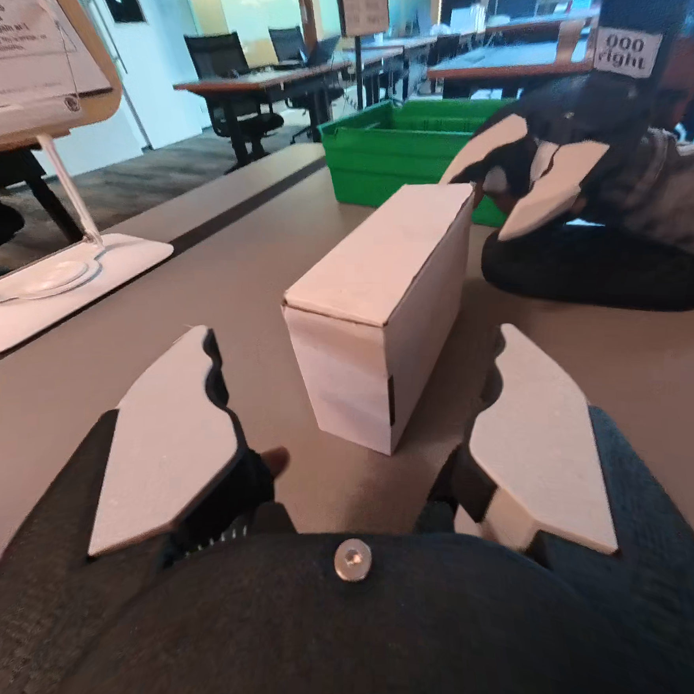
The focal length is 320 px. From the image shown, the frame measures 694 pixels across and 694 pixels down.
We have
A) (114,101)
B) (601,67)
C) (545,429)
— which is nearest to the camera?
(545,429)

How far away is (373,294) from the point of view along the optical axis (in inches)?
5.45

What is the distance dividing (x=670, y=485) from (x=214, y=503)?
8.96 inches

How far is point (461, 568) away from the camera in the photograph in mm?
48

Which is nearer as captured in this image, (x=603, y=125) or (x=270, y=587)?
(x=270, y=587)

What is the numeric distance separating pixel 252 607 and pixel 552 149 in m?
0.319

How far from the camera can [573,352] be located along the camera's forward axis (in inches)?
9.28

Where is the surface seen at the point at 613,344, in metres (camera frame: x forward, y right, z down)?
(0.238, 0.205, -0.003)

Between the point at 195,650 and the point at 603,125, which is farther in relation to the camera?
the point at 603,125

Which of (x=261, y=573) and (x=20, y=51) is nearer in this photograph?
(x=261, y=573)

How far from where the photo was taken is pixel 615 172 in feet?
0.654

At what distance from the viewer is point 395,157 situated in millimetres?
397

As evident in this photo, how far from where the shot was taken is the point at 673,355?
0.735 ft

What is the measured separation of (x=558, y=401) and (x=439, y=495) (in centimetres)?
11.6

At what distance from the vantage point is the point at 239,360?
26.9 cm

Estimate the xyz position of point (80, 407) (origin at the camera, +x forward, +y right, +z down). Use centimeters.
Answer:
(25.0, -20.3, 4.5)

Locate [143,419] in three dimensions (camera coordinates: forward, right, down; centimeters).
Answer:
(8.1, -5.0, 1.8)

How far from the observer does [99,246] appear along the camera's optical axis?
0.439 meters

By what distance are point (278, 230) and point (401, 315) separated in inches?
14.30

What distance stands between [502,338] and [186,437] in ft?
0.326

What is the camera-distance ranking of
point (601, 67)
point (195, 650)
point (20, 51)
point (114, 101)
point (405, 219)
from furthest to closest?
point (114, 101) > point (20, 51) > point (601, 67) > point (405, 219) > point (195, 650)

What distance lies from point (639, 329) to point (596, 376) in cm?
7.2

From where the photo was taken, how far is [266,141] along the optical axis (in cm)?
392.3
